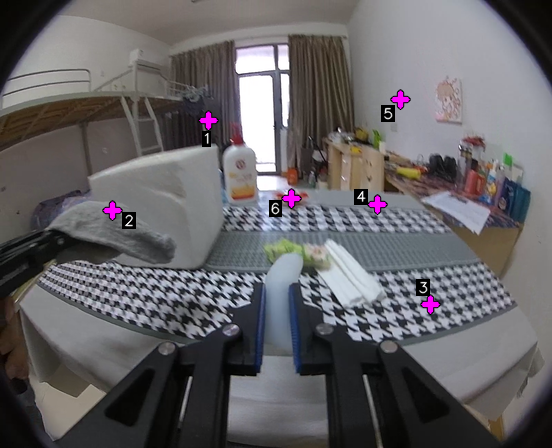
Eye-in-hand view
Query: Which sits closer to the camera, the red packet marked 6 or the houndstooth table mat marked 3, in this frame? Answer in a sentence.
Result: Looking at the red packet marked 6 and the houndstooth table mat marked 3, what sits nearer the lens is the houndstooth table mat.
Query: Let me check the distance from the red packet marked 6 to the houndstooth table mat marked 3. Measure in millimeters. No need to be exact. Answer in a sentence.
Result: In the real scene, the red packet marked 6 and the houndstooth table mat marked 3 are separated by 364 mm, point to point.
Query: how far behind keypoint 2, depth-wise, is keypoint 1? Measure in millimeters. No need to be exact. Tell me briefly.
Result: Depth-wise, keypoint 1 exceeds keypoint 2 by 2842 mm.
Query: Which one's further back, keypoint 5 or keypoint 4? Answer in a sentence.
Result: Of the pair keypoint 5 and keypoint 4, the one farther out is keypoint 5.
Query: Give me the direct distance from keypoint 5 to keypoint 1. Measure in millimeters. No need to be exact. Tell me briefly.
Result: The Euclidean distance from keypoint 5 to keypoint 1 measures 2834 mm.
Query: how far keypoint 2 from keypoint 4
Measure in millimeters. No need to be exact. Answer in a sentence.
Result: The segment joining keypoint 2 and keypoint 4 has a length of 536 mm.
